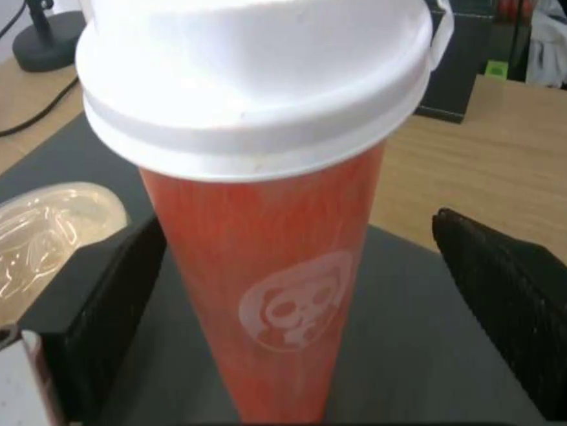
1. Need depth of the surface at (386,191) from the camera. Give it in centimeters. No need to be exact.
about 31 cm
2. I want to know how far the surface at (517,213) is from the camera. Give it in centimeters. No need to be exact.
about 28 cm
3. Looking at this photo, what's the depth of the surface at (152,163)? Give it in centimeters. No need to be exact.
about 6 cm
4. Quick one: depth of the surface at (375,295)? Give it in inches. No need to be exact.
about 10 in
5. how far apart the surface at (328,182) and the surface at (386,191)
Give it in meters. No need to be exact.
about 0.25 m
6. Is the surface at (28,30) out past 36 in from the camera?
no
